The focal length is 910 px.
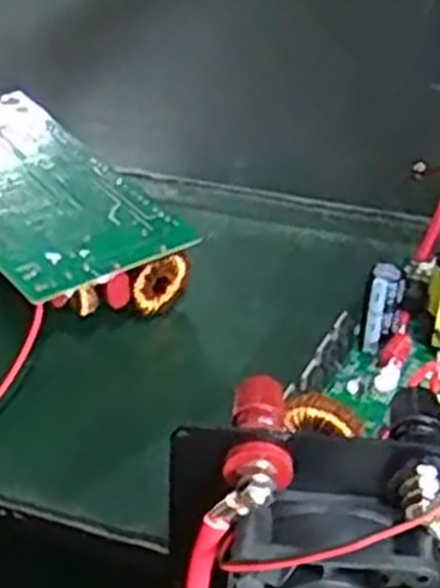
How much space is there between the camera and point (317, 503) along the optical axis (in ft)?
0.874

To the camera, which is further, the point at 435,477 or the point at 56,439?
the point at 56,439

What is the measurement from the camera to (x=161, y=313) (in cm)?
48.0

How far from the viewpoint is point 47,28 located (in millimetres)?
1557

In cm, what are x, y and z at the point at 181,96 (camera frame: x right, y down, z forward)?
(-6.2, -30.9, 152.4)

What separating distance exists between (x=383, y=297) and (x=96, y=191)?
6.58 inches

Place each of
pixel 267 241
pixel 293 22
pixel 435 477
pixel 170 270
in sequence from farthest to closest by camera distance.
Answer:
pixel 293 22 > pixel 267 241 > pixel 170 270 > pixel 435 477

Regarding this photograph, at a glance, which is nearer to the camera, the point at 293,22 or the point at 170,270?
the point at 170,270

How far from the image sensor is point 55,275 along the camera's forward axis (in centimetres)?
42.6

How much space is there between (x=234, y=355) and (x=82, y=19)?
118.0cm

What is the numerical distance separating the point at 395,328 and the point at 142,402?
12.4 cm

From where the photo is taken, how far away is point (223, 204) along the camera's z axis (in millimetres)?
575

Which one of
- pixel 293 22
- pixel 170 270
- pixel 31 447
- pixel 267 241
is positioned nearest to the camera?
pixel 31 447

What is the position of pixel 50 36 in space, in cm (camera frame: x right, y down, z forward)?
(-27.5, -41.0, 155.5)

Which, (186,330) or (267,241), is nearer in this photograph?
(186,330)

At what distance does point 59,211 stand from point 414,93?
2.914ft

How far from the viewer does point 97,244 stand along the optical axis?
0.452 m

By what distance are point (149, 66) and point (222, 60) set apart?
11.5cm

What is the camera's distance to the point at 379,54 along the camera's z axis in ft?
4.248

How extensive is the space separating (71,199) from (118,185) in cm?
2.7

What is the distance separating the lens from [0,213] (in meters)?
0.473

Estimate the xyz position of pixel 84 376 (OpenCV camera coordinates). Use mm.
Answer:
(-66, 40, 444)

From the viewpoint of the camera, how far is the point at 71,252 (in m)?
0.442
